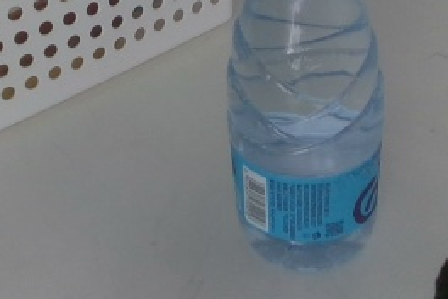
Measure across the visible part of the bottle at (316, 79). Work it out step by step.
Physical size: about 5.7 cm
Opposite edges: (229, 82), (380, 77)
Size in pixels = sqrt((380 - 229)^2 + (82 - 77)^2) = 151 px
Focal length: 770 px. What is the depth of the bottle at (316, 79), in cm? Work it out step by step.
Depth = focal length * physical size / size in pixels = 770 * 5.7 / 151 = 29.1 cm
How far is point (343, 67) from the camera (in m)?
0.276
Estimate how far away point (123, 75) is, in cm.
49.3
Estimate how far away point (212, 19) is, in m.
0.523
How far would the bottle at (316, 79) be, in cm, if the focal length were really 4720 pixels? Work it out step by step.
Depth = focal length * physical size / size in pixels = 4720 * 5.7 / 151 = 178.2 cm
